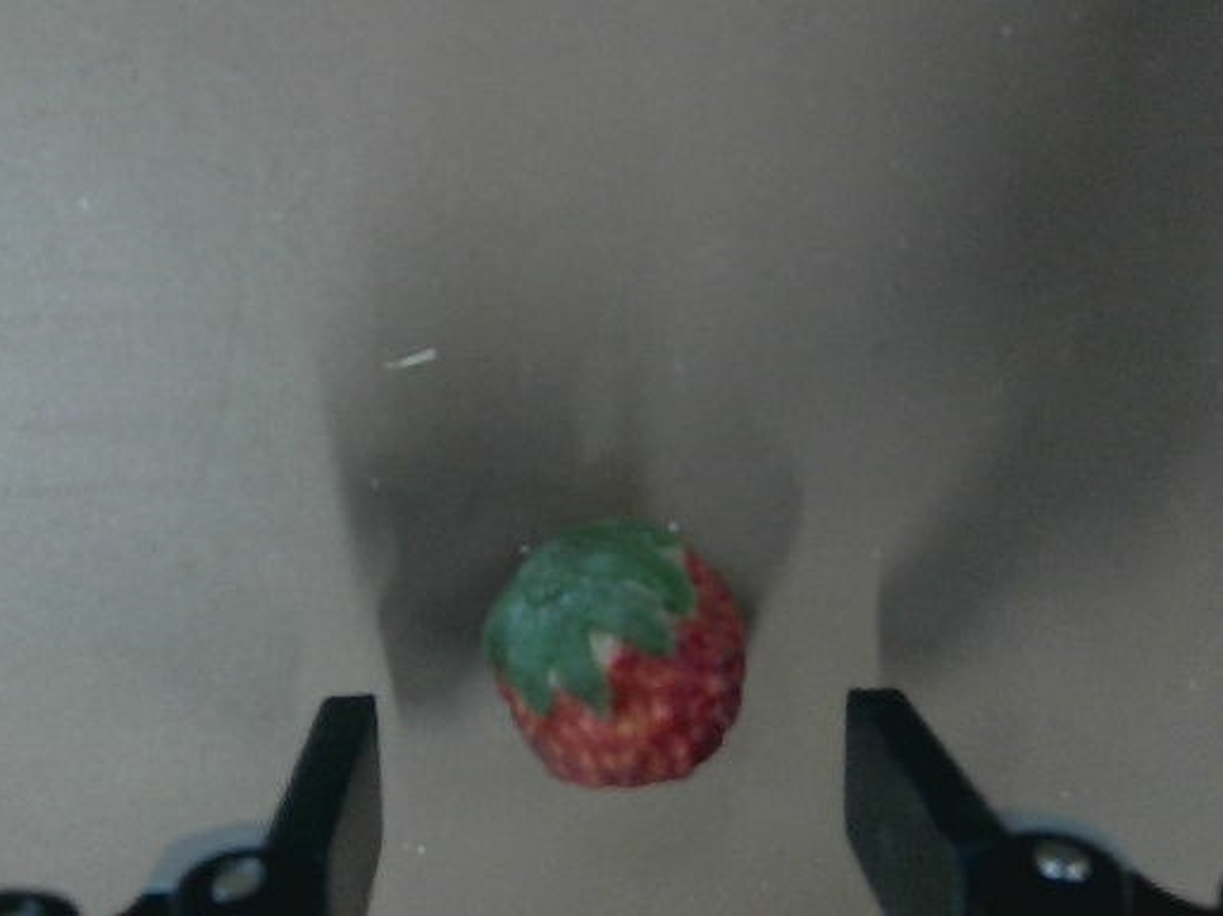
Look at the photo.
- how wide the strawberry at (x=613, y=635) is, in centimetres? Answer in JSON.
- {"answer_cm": 3.1}
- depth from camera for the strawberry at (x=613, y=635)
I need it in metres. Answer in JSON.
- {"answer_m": 0.130}
